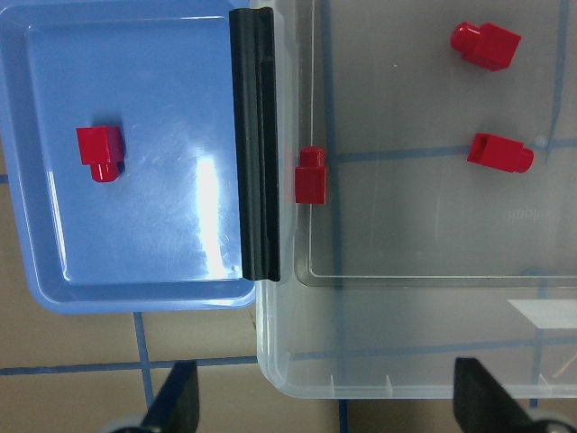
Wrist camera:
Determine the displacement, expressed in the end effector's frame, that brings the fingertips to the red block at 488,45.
17.6 centimeters right, 19.6 centimeters up, 25.9 centimeters forward

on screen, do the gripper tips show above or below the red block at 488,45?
below

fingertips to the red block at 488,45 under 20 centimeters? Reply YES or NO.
NO

